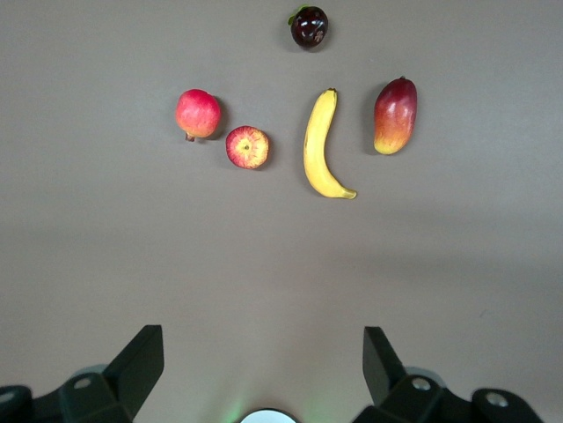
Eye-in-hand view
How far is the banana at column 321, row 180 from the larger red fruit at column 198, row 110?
23.6 cm

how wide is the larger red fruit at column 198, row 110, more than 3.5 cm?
yes

